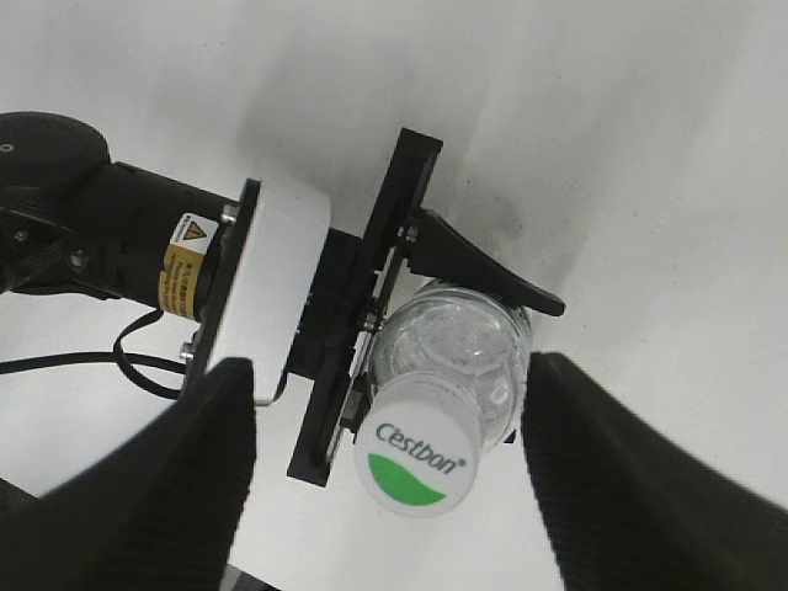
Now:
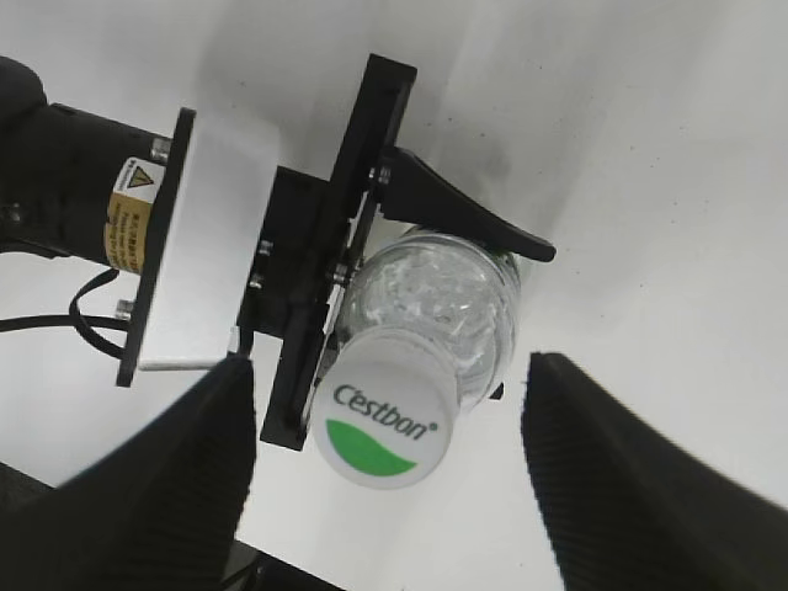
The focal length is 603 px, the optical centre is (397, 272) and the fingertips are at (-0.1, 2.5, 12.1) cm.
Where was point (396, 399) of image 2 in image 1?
[429, 437]
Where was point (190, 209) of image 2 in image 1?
[254, 265]
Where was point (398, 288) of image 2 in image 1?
[425, 337]
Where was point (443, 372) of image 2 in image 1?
[469, 415]
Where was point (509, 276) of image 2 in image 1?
[522, 327]
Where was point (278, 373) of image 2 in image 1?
[308, 412]
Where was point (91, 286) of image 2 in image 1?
[135, 326]
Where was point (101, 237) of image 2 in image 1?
[157, 283]
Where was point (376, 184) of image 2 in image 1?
[404, 241]
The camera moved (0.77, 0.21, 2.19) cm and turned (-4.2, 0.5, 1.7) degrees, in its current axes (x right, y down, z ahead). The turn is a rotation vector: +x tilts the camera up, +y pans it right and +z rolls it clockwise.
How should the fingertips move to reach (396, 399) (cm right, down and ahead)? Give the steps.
In image 1: (429, 437)
Lens distortion: small
Without the rotation = (429, 437) rotated by (4.2, -0.5, -1.7) degrees = (427, 389)
Shift in x = 427 - 396 = 31 px
Pixels from centre = 427 - 397 = 30 px
Depth = (focal length * move right - pixels from centre * move ahead) / shift = (603 * 0.77 - 30 * 2.19) / 31 = (464.31 - 65.7) / 31 = 398.61 / 31 = 12.9 cm
Right of the camera = (x - centre x) * depth / focal length = (396 - 397) * 12.9 / 603 = 0.0 cm
Down from the camera = (y - centre y) * depth / focal length = (399 - 272) * 12.9 / 603 = 2.7 cm
From the fingertips = (right, down, depth) - fingertips = (0.0, 2.7, 12.9) - (-0.1, 2.5, 12.1) = (0.1, 0.2, 0.8) cm
Between the fingers? maybe
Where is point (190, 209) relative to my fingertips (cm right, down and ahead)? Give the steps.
In image 1: (254, 265)
Lens distortion: small
Without the rotation = (254, 265) rotated by (4.2, -0.5, -1.7) degrees = (247, 225)
Shift in x = 247 - 190 = 57 px
Pixels from centre = 247 - 397 = -150 px
Depth = (focal length * move right - pixels from centre * move ahead) / shift = (603 * 0.77 - (-150) * 2.19) / 57 = (464.31 - (-328.5)) / 57 = 792.81 / 57 = 13.9 cm
Right of the camera = (x - centre x) * depth / focal length = (190 - 397) * 13.9 / 603 = -4.8 cm
Down from the camera = (y - centre y) * depth / focal length = (209 - 272) * 13.9 / 603 = -1.5 cm
From the fingertips = (right, down, depth) - fingertips = (-4.8, -1.5, 13.9) - (-0.1, 2.5, 12.1) = (-4.7, -4.0, 1.8) cm
Between the fingers? no
